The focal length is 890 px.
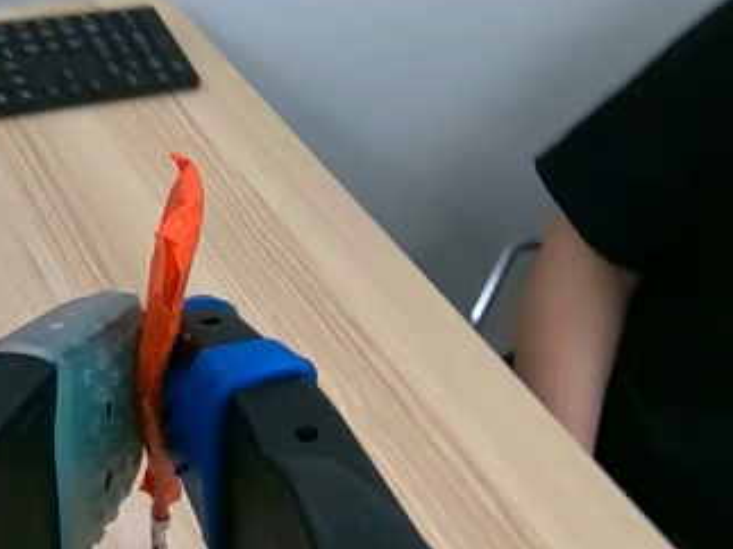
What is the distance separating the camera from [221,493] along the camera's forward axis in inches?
4.17

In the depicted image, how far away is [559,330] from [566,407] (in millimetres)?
64

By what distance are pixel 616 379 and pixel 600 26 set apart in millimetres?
335

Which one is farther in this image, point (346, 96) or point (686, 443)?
point (346, 96)

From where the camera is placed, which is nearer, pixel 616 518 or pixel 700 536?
pixel 616 518

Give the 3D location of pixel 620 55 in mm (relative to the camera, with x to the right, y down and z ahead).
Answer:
(235, -205, 881)

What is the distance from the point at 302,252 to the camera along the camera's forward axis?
66.2 centimetres

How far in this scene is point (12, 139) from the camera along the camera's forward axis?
0.669 metres

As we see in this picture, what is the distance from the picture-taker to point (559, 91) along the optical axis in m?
0.911

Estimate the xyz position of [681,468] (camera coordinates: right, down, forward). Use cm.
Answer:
(23.3, 14.6, 69.2)

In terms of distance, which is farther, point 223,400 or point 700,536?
point 700,536

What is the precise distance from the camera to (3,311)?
548 mm

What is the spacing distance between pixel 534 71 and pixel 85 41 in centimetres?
43.0

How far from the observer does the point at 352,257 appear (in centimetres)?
67.2

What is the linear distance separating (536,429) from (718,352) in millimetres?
167

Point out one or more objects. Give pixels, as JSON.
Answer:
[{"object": "orange tag", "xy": [175, 273]}]

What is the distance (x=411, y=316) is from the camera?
643mm

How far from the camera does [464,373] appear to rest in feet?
2.022
